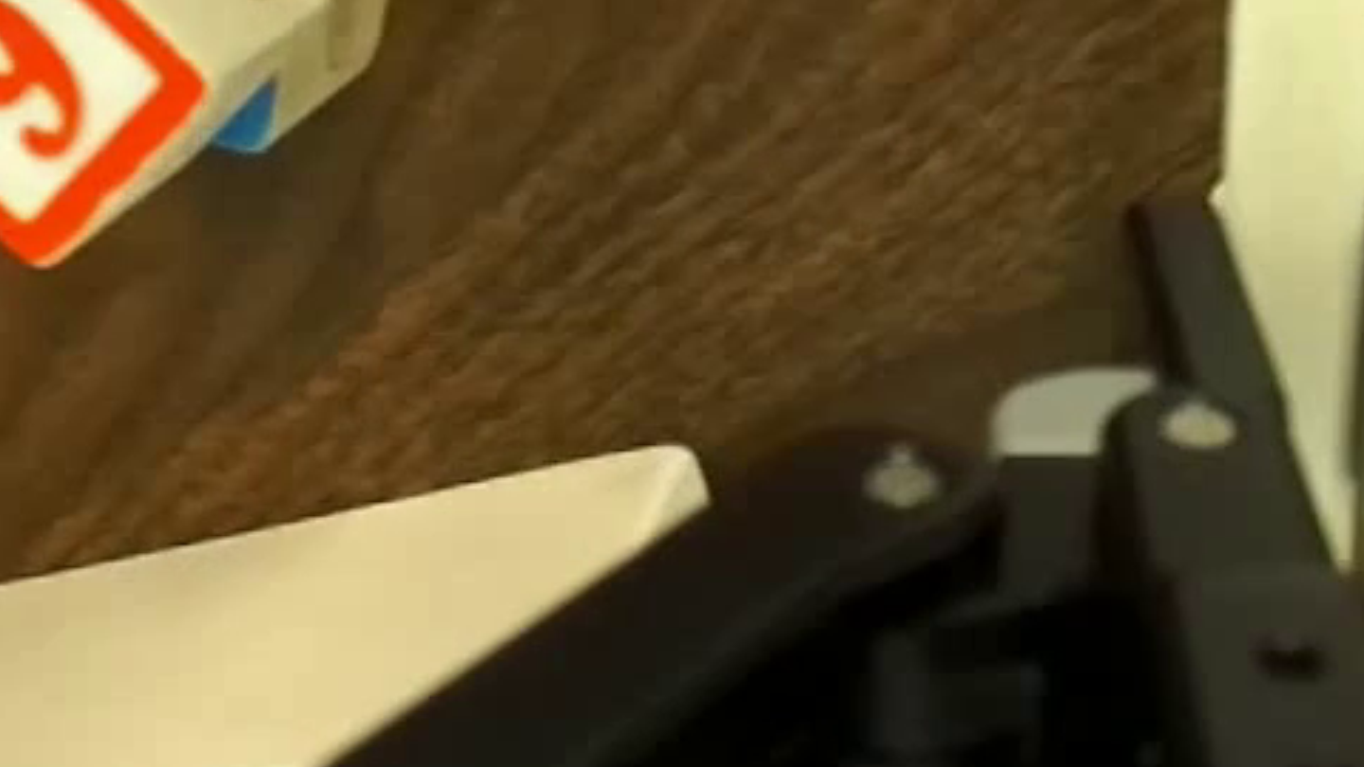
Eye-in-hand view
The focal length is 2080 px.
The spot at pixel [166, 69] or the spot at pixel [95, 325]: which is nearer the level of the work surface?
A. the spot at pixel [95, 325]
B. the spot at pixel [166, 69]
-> A
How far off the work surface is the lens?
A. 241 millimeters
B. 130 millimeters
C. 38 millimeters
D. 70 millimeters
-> A
